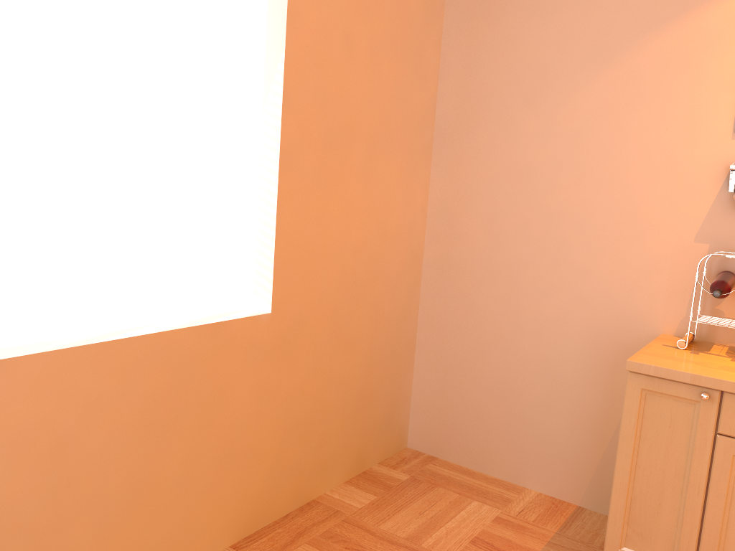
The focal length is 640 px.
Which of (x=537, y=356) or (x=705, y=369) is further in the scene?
(x=537, y=356)

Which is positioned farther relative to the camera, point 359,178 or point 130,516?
point 359,178

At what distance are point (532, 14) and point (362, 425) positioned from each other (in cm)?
210

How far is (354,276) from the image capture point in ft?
9.44

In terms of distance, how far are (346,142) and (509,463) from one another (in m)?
1.76

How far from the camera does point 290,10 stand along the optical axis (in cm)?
232

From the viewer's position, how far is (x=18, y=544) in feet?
5.75

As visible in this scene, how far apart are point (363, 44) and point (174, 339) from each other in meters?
1.47

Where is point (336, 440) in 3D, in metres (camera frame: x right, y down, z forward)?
(-0.14, 0.76, 2.94)

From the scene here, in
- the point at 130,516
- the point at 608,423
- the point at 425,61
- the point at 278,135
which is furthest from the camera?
the point at 425,61

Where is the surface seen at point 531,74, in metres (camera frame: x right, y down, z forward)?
(0.76, -0.94, 2.96)

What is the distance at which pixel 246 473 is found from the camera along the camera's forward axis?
2.47 metres

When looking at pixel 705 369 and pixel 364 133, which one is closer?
pixel 705 369

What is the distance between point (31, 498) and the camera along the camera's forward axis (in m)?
1.77

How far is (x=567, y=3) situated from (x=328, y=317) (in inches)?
69.3

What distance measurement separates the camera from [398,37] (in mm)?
2897

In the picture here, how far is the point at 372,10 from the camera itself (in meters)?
2.72

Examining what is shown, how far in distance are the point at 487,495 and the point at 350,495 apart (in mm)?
656

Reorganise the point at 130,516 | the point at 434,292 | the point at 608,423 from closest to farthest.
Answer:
the point at 130,516, the point at 608,423, the point at 434,292

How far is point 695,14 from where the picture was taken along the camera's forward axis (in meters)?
2.56

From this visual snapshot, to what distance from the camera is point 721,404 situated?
2.08 m

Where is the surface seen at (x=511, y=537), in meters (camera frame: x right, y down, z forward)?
(0.60, 1.10, 2.66)

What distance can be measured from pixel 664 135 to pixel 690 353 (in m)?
0.92
